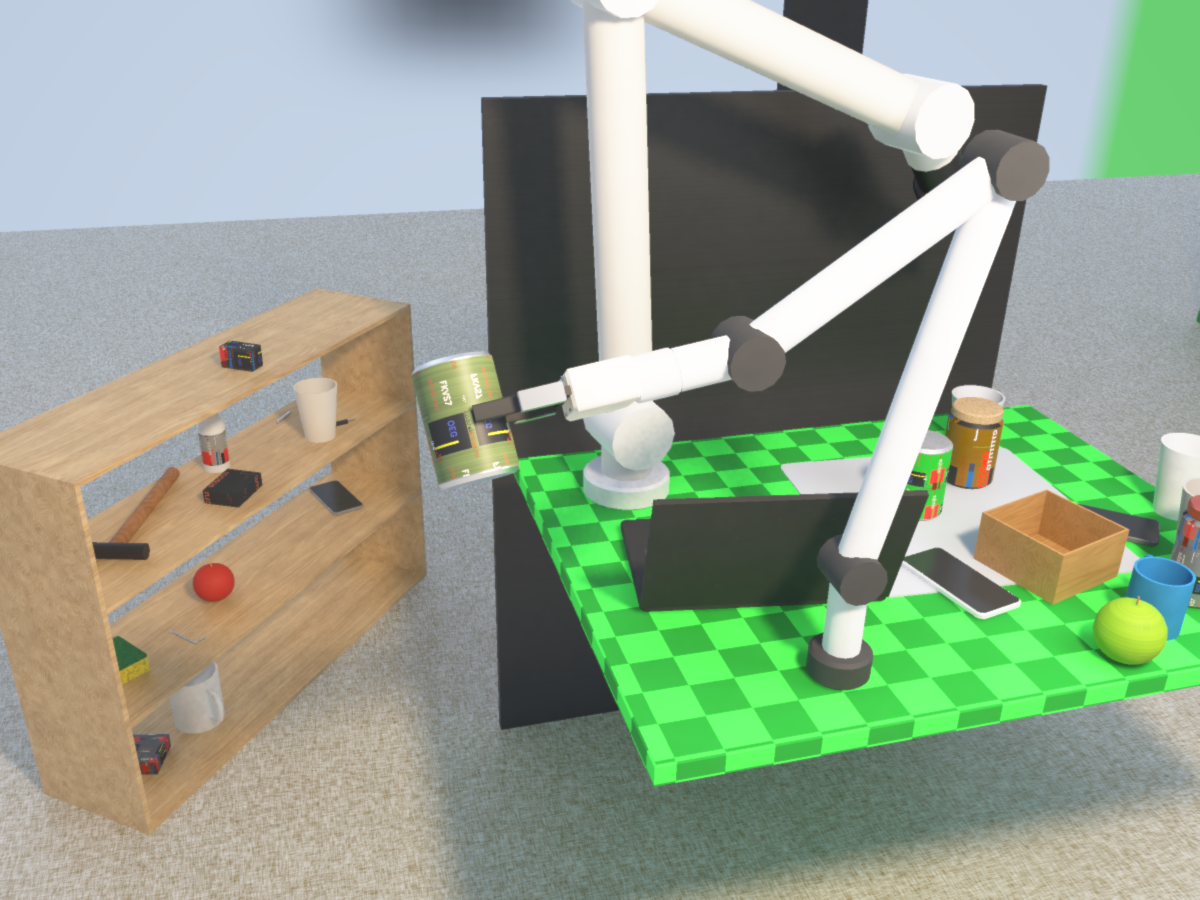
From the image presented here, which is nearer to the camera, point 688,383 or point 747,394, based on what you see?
point 688,383

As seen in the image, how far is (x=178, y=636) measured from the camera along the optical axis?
195.6cm

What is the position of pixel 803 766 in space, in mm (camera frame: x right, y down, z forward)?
(368, 572, 2009)

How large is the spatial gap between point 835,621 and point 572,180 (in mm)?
815

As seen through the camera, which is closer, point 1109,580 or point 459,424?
point 459,424

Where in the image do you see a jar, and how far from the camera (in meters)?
(974,441), 1.596 meters

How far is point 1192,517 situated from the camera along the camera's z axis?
52.51 inches

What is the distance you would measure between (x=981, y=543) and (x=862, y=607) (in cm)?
34.0

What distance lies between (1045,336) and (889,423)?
130.01 inches

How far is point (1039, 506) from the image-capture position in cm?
149.0

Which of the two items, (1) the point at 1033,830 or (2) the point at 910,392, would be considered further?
(1) the point at 1033,830

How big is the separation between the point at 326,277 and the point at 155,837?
311.0cm

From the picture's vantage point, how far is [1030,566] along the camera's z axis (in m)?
1.380

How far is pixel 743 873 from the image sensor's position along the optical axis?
1783mm

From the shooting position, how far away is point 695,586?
4.288ft

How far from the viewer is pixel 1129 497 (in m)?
1.626

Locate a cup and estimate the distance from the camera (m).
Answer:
(1175, 471), 1.534 m

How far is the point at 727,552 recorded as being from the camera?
1.266 m

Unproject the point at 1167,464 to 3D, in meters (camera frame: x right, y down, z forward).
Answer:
(0.787, 0.020, 1.542)
